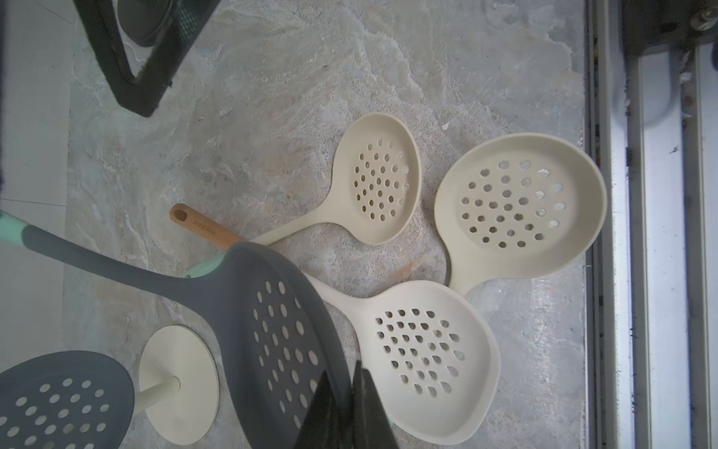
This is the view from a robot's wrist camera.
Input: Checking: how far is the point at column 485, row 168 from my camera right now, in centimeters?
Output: 18.9
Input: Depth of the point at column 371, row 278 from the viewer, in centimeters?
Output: 24.9
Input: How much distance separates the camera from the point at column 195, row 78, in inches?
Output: 12.7
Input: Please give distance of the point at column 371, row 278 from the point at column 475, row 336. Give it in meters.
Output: 0.101
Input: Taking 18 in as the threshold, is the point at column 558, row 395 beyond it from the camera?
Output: no
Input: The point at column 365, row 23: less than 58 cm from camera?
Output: yes
